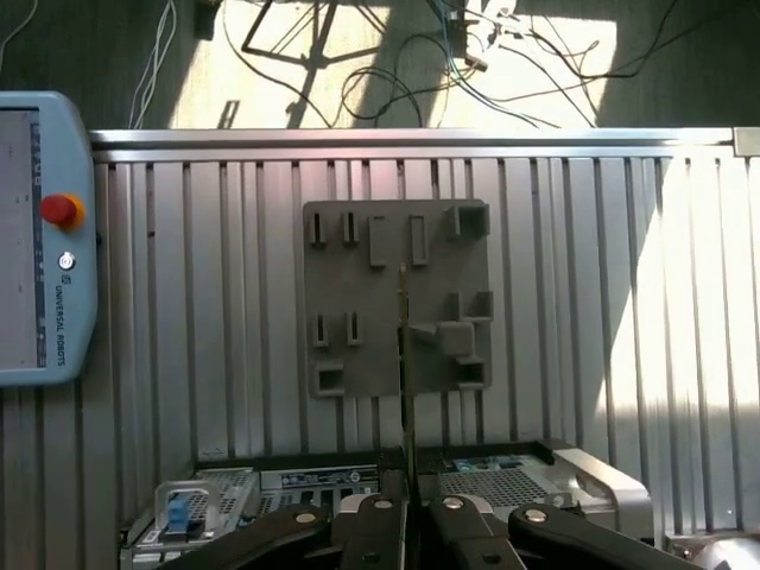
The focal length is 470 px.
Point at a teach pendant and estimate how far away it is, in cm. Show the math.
Position in the image: (36, 238)
Opposite edges: (49, 92), (49, 384)
Apparent size = 384 - 92 = 292 px
Actual size ~ 29.3 cm
Depth = focal length * actual size / apparent size = 470 * 29.3 / 292 = 47.2 cm
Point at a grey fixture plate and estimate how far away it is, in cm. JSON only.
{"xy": [358, 286], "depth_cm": 52.4}
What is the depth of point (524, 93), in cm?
144.5
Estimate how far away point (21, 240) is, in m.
0.467
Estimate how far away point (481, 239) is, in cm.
53.9
